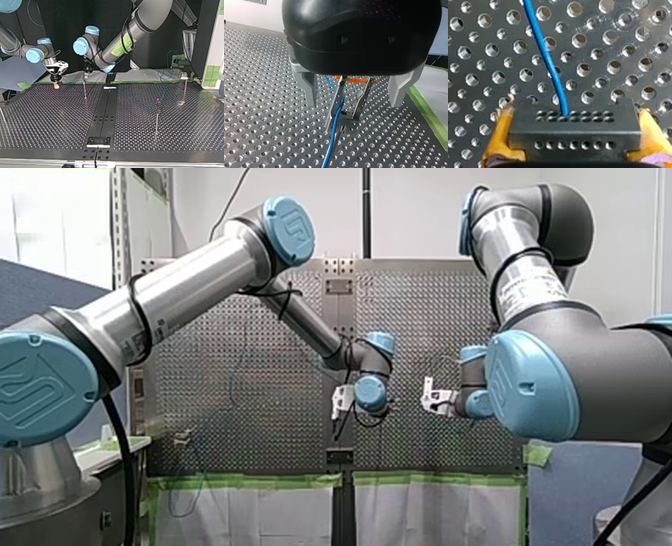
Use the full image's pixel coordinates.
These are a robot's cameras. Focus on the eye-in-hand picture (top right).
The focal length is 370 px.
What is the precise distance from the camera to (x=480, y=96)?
0.862 feet

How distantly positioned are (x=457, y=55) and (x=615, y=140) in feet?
0.556

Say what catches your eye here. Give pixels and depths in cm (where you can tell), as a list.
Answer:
- blue cable (531, 21)
- dark connector (575, 128): 11.5 cm

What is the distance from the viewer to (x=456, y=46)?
25.1cm

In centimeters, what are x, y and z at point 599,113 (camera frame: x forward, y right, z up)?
(12.2, 1.3, -1.0)

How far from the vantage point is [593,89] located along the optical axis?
0.799 feet

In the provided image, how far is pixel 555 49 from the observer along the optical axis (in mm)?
237

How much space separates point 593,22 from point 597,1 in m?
0.013

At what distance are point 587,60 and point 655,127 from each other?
0.117 meters

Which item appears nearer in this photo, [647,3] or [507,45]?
[647,3]

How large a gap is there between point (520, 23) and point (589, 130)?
0.451 feet

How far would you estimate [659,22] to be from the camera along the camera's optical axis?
0.218 meters

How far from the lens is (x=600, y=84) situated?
9.56 inches

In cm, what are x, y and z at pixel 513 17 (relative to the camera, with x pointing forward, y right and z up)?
(23.7, -3.0, 4.3)

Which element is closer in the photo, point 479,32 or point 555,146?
point 555,146

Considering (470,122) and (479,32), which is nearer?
(479,32)

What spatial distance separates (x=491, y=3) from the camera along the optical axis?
23.4 centimetres

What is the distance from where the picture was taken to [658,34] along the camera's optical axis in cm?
22.1
